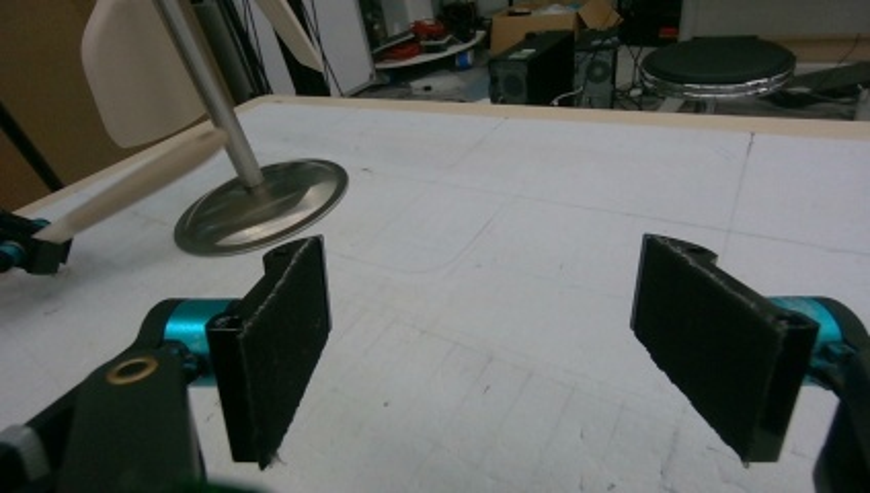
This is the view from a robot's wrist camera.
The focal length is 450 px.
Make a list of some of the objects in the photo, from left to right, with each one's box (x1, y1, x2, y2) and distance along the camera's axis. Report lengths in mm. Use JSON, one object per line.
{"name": "cardboard box", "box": [0, 0, 144, 210], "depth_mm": 1477}
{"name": "black computer tower", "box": [488, 31, 575, 105], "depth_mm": 1614}
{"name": "black computer tower", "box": [575, 29, 620, 109], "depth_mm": 1574}
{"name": "black round stool", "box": [640, 37, 796, 113], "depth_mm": 985}

